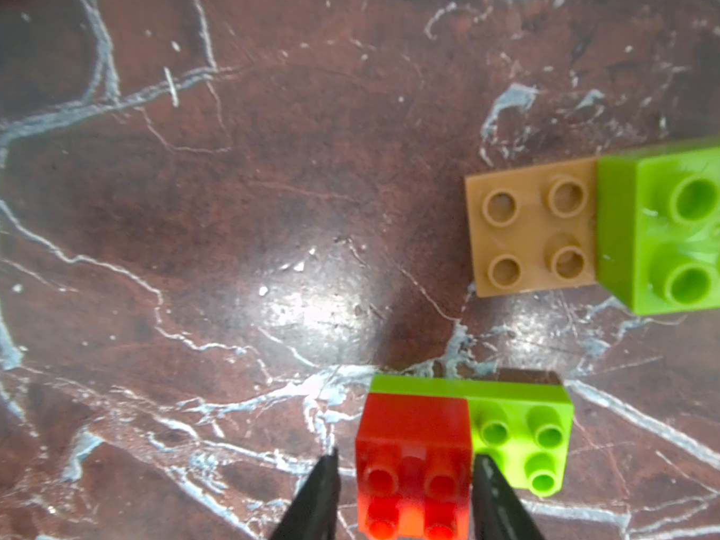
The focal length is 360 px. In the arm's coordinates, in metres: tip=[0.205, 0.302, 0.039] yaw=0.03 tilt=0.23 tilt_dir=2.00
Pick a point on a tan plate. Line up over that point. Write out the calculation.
Tan plate: at (530, 232)
Where the gripper would land: (405, 470)
Offset right in the picture ≈ 0.031 m
Offset up in the picture ≈ 0.058 m
Picture right, in the arm's axes = (cos(yaw), sin(yaw)) = (cos(0.03), sin(0.03)) = (1.000, 0.030)
Picture up, in the arm's axes = (-sin(yaw), cos(yaw)) = (-0.030, 1.000)
Move = offset right × picture right + offset up × picture up = 0.031 × (1.000, 0.030) + 0.058 × (-0.030, 1.000) = (0.029, 0.059) m
New position = tip + move = (0.205, 0.302) + (0.029, 0.059) = (0.234, 0.361) m
Length of the move = √(0.029² + 0.059²) = 0.066 m
Lined up already (within 0.02 m)? 0.066 ≥ 0.02, so no
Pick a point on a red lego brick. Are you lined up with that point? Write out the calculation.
Red lego brick: at (412, 430)
Where the gripper would land: (405, 470)
Offset right in the picture ≈ 0.001 m
Offset up in the picture ≈ 0.008 m
Picture right, in the arm's axes = (cos(yaw), sin(yaw)) = (cos(0.03), sin(0.03)) = (1.000, 0.030)
Picture up, in the arm's axes = (-sin(yaw), cos(yaw)) = (-0.030, 1.000)
Move = offset right × picture right + offset up × picture up = 0.001 × (1.000, 0.030) + 0.008 × (-0.030, 1.000) = (0.001, 0.008) m
New position = tip + move = (0.205, 0.302) + (0.001, 0.008) = (0.206, 0.310) m
Length of the move = √(0.001² + 0.008²) = 0.008 m
Lined up (within 0.02 m)? 0.008 < 0.02, so yes
